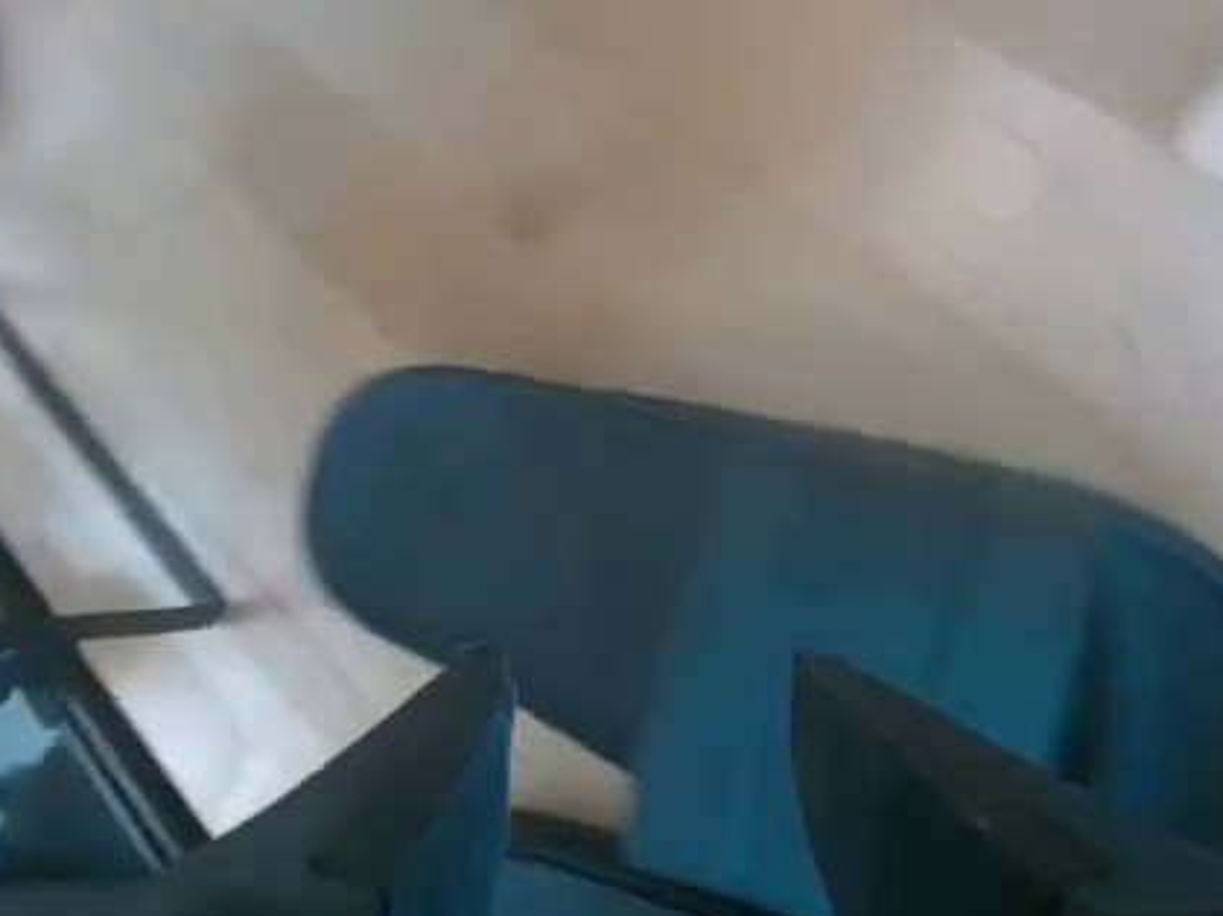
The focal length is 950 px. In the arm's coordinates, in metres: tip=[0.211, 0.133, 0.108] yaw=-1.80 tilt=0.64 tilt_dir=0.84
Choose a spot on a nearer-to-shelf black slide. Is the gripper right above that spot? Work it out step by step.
Nearer-to-shelf black slide: pixel (815, 616)
Where the gripper would land: (879, 595)
Gap right in the picture ~ -0.012 m
Gap up in the picture ~ -0.006 m
Picture right, in the arm's axes = (cos(yaw), sin(yaw)) = (cos(-1.80), sin(-1.80)) = (-0.227, -0.974)
Picture up, in the arm's axes = (-sin(yaw), cos(yaw)) = (0.974, -0.227)
Move = gap right * picture right + gap up * picture up = -0.012 * (-0.227, -0.974) + (-0.006) * (0.974, -0.227) = (-0.003, 0.013) m
Goal = tip + move = (0.211, 0.133) + (-0.003, 0.013) = (0.208, 0.146) m
Distance to move = sqrt((-0.003)**2 + 0.013**2) = 0.013 m
Lined up (within 0.02 m)? 0.013 < 0.02, so yes
